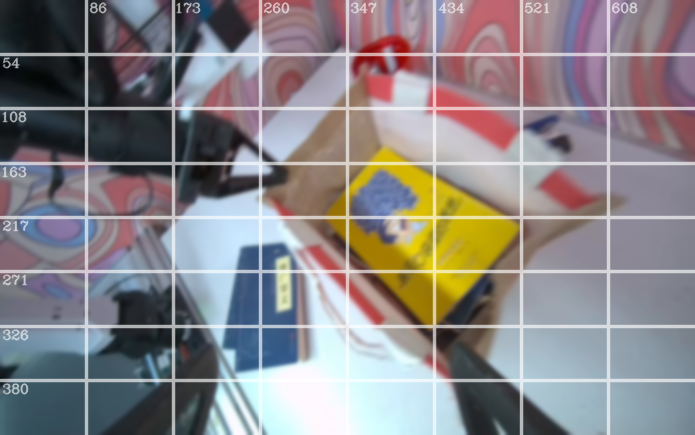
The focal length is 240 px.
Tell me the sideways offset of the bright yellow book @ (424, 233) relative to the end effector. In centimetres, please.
right by 11.3

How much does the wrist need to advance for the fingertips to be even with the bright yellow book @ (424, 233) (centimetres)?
21.0

